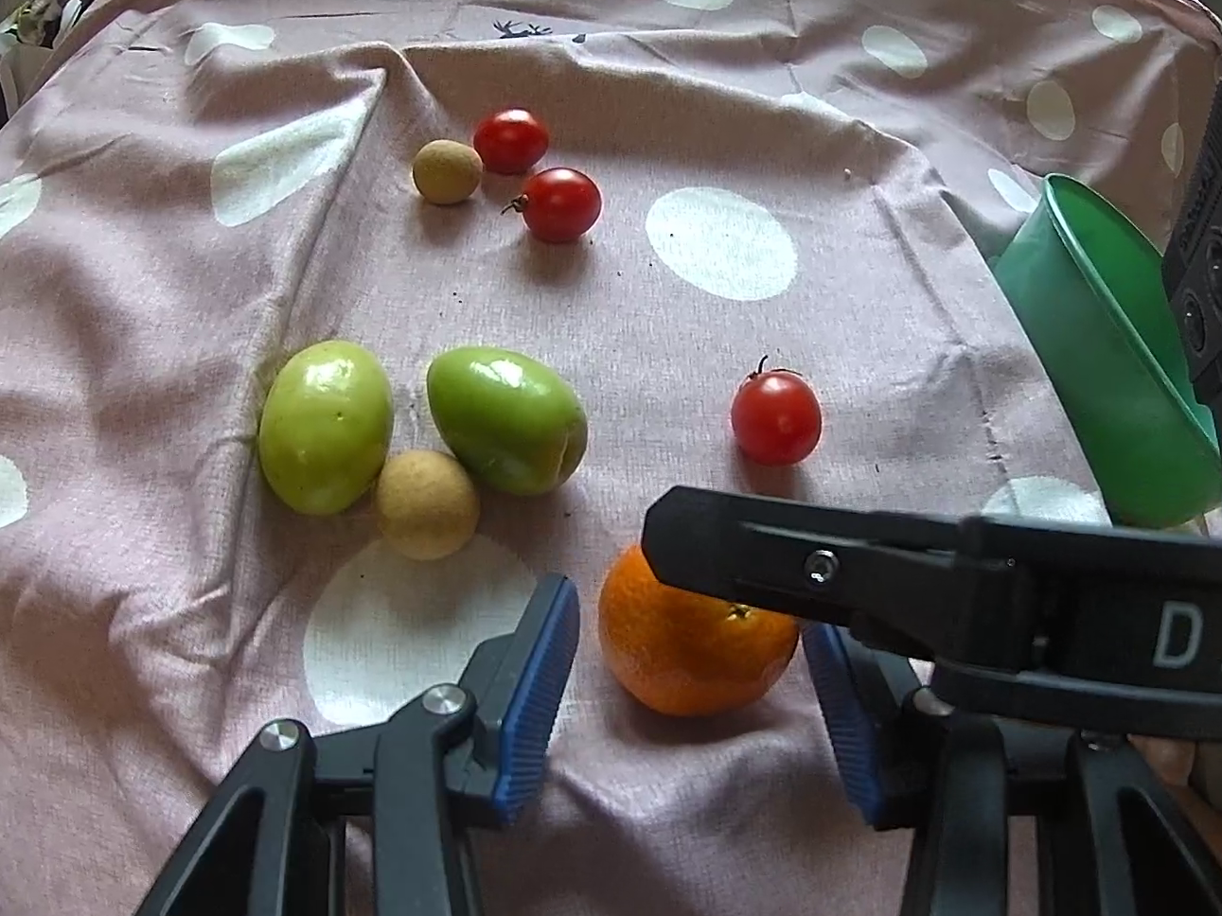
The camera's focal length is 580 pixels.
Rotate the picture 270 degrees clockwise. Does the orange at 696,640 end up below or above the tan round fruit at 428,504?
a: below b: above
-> b
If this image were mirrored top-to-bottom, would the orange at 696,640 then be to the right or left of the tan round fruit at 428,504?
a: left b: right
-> b
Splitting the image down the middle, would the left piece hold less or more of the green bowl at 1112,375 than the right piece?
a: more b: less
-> b
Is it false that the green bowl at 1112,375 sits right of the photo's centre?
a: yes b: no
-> b
